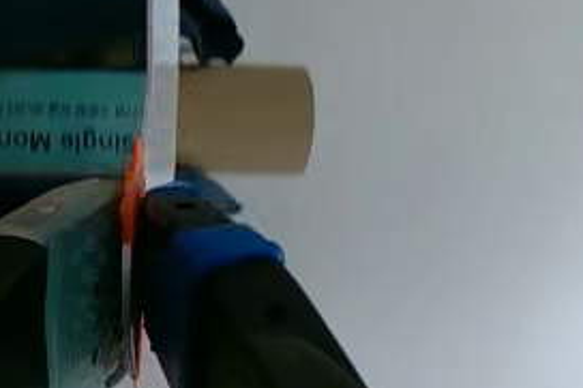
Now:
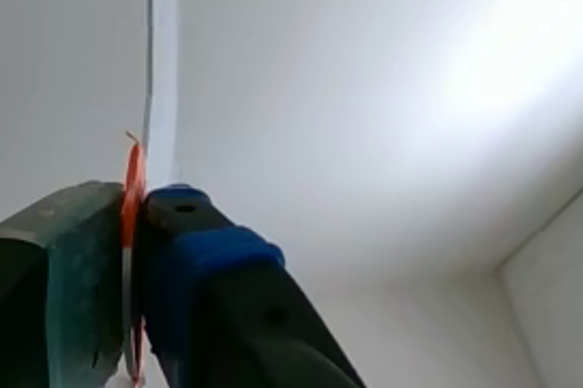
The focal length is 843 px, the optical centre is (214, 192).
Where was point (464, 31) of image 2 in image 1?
out of view
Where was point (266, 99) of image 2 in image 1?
[562, 326]
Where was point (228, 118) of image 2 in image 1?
[517, 339]
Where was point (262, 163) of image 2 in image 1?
out of view
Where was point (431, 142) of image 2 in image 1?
out of view
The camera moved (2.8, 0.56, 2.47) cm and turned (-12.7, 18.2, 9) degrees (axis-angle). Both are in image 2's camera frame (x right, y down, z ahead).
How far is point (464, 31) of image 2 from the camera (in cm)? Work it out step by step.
Match in image 1: out of view, so can't triangulate
Depth by eye ~ 152.1 cm
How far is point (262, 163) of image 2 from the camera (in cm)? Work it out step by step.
Match in image 1: out of view, so can't triangulate
Depth by eye ~ 180.2 cm
